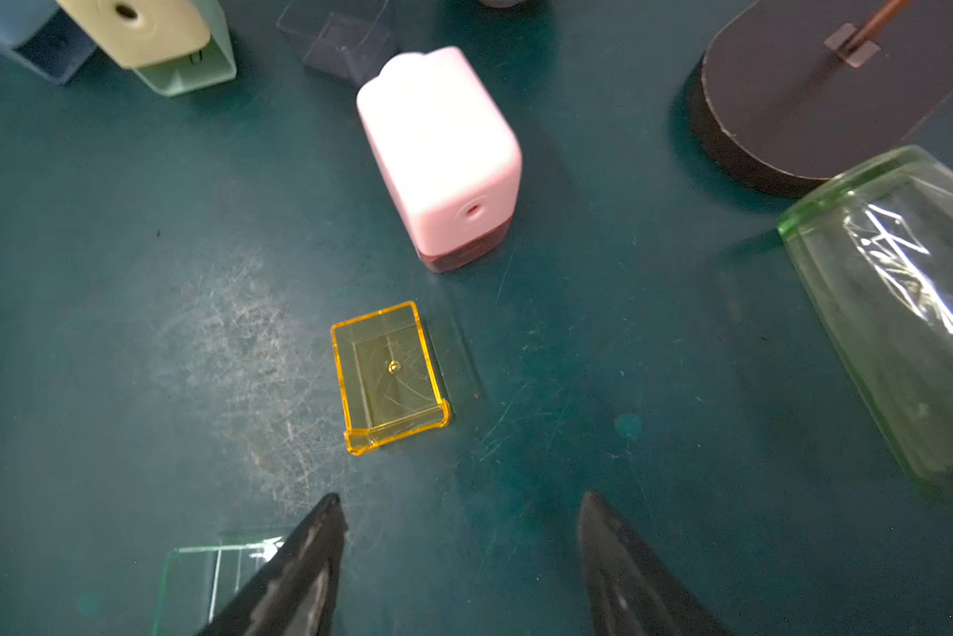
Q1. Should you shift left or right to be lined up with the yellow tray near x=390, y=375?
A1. Left

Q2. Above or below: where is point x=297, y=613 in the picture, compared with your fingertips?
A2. Below

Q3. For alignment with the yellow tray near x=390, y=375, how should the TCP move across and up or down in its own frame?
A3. Left by 0.037 meters and down by 0.034 meters

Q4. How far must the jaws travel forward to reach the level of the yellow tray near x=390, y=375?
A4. 0.104 meters

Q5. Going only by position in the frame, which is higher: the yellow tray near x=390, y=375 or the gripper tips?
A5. The yellow tray near x=390, y=375

